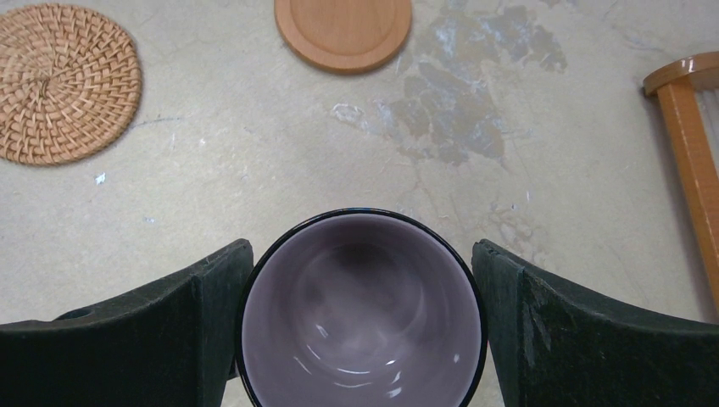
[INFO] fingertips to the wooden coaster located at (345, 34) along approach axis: 15.5cm
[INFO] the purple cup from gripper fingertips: 3.5cm
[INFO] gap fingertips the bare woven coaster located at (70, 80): 20.1cm
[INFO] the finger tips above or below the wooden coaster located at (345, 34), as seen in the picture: below
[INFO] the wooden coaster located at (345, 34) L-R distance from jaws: 1.2cm to the left
